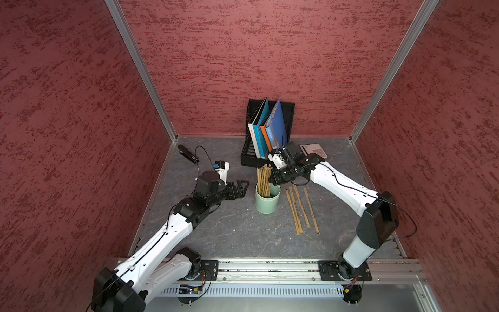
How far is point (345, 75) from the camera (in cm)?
93.8
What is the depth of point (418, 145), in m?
0.776
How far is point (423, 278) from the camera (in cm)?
75.4
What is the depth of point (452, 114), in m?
0.646
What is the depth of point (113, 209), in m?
0.746
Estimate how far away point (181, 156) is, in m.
1.123
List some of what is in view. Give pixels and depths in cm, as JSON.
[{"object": "teal book", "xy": [260, 142], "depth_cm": 92.4}, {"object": "black stapler", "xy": [183, 151], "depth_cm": 110.9}]
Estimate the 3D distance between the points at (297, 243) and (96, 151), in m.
0.862
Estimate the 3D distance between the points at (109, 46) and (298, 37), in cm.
75.0
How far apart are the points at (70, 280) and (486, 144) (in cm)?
130.9
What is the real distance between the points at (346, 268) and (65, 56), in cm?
111.6
